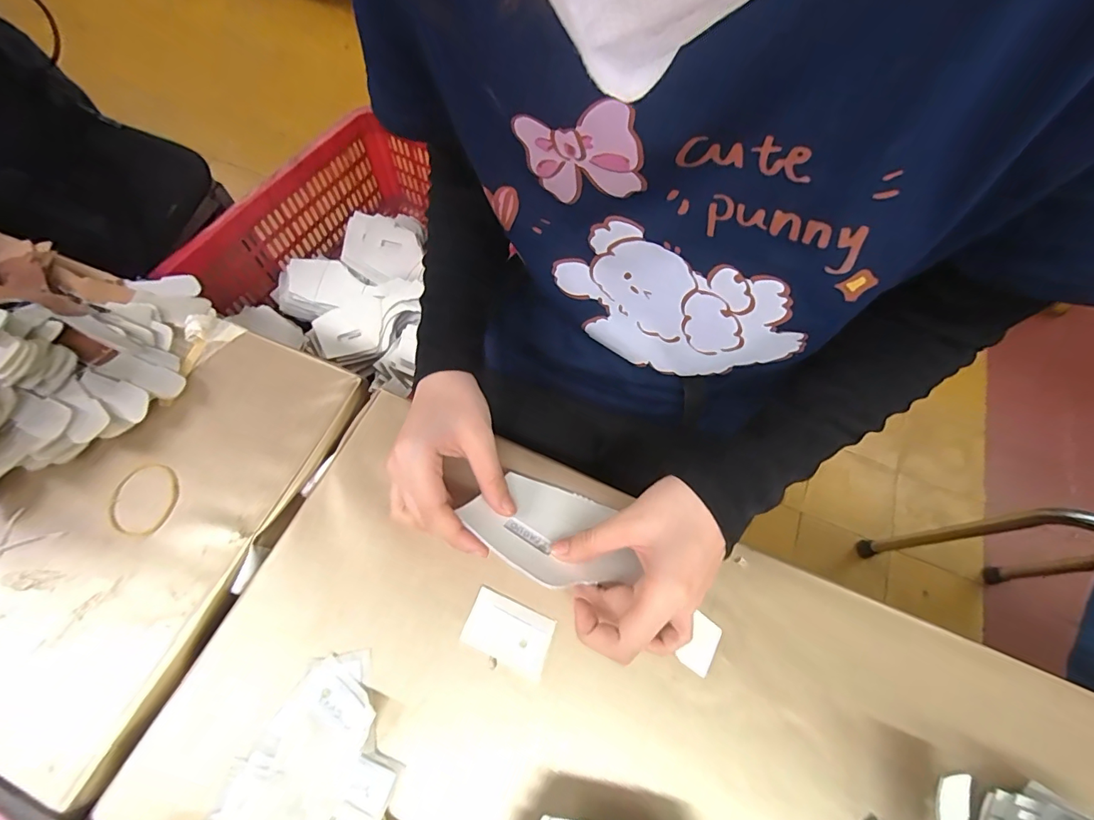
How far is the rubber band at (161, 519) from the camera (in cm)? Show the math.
Endpoints: (144, 464), (143, 537)
Physical span: about 5.2 cm
Span in pixels = sqrt((144 - 143)^2 + (537 - 464)^2) = 73 px
Focal length: about 470 px
Distance from the camera = focal length * physical span / span in pixels = 470 * 5.2 / 73 = 33.5 cm
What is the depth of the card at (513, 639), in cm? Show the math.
Endpoints: (468, 614), (547, 654)
Physical span: about 5.8 cm
Span in pixels = sqrt((547 - 468)^2 + (654 - 614)^2) = 89 px
Distance from the camera = focal length * physical span / span in pixels = 470 * 5.8 / 89 = 30.6 cm
